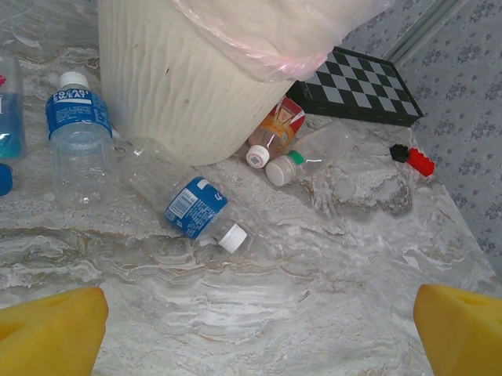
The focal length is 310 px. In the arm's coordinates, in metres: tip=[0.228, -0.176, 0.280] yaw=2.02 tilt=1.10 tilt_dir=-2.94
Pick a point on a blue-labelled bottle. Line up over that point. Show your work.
Blue-labelled bottle: at (79, 125)
Spot straight below the gripper: (137, 364)
Gap right in the picture ≈ -0.111 m
Gap up in the picture ≈ 0.207 m
Picture right, in the arm's axes = (cos(yaw), sin(yaw)) = (cos(2.02), sin(2.02)) = (-0.434, 0.901)
Picture up, in the arm's axes = (-sin(yaw), cos(yaw)) = (-0.901, -0.434)
Move = gap right · picture right + gap up · picture up = -0.111 · (-0.434, 0.901) + 0.207 · (-0.901, -0.434) = (-0.138, -0.190) m
New position = tip + move = (0.228, -0.176) + (-0.138, -0.190) = (0.090, -0.366) m
Length of the move = √((-0.138)² + (-0.190)²) = 0.235 m
Lined up already (within 0.02 m)? 0.235 ≥ 0.02, so no
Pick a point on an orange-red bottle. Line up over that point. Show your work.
Orange-red bottle: at (271, 139)
Spot straight below the gripper: (137, 364)
Gap right in the picture ≈ 0.117 m
Gap up in the picture ≈ 0.287 m
Picture right, in the arm's axes = (cos(yaw), sin(yaw)) = (cos(2.02), sin(2.02)) = (-0.434, 0.901)
Picture up, in the arm's axes = (-sin(yaw), cos(yaw)) = (-0.901, -0.434)
Move = gap right · picture right + gap up · picture up = 0.117 · (-0.434, 0.901) + 0.287 · (-0.901, -0.434) = (-0.309, -0.019) m
New position = tip + move = (0.228, -0.176) + (-0.309, -0.019) = (-0.081, -0.195) m
Length of the move = √((-0.309)² + (-0.019)²) = 0.310 m
Lined up already (within 0.02 m)? 0.310 ≥ 0.02, so no
